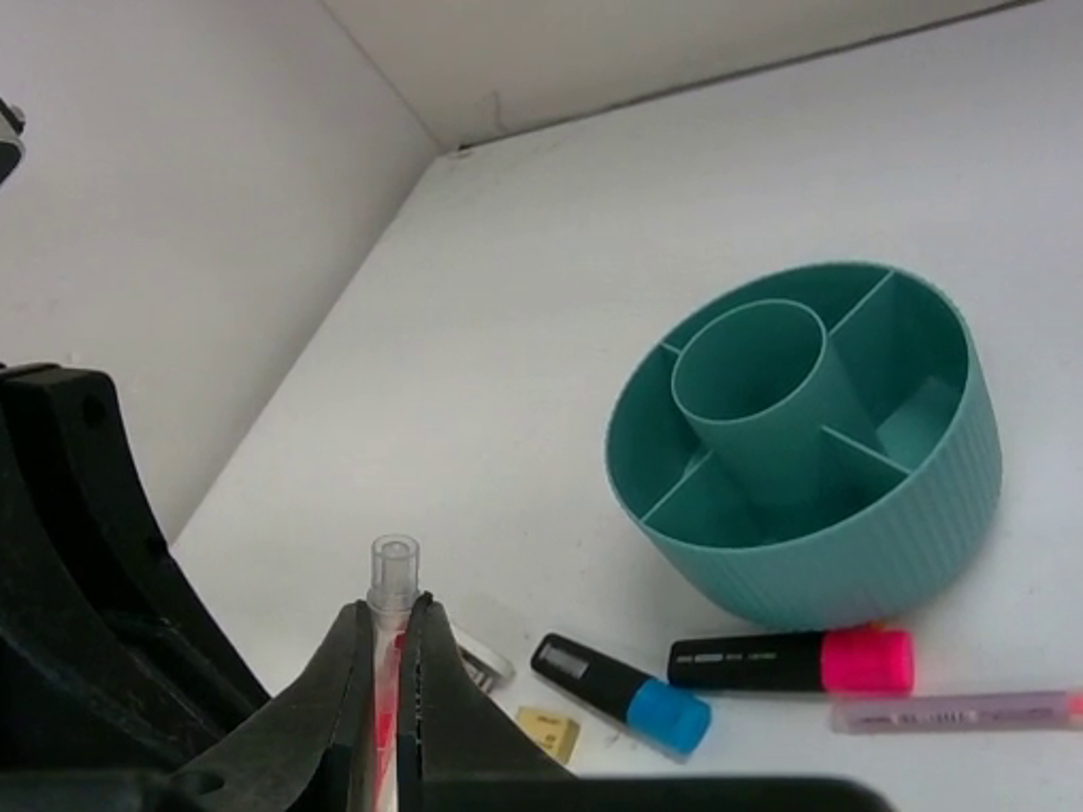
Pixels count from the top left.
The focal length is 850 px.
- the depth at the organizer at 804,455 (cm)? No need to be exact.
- The depth is 33 centimetres.
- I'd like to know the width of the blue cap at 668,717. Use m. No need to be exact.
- About 0.04 metres across.
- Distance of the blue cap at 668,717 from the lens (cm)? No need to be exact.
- Around 38 centimetres.
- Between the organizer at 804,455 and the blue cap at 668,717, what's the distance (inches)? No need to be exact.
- roughly 5 inches
